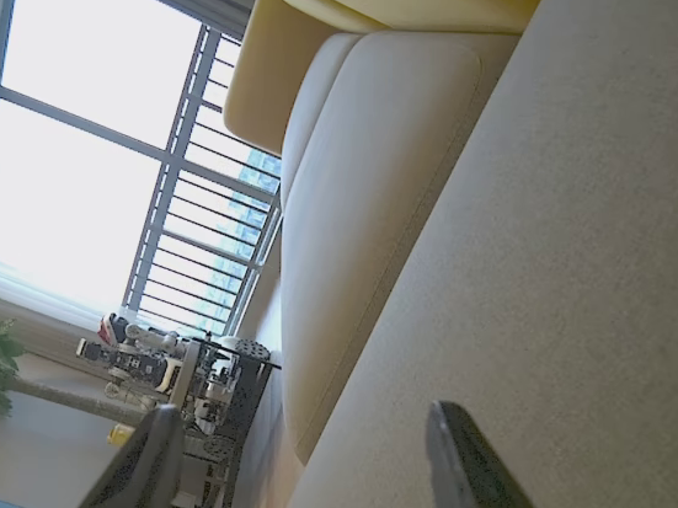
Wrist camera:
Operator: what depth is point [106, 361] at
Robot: Roughly 3.14 m.
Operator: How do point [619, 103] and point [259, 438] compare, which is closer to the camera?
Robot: Point [619, 103].
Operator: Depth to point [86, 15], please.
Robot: Roughly 3.88 m.
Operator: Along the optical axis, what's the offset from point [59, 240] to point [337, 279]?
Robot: Roughly -3.56 m.
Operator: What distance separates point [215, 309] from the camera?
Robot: Roughly 4.54 m.
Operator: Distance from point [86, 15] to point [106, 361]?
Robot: Roughly 2.15 m.
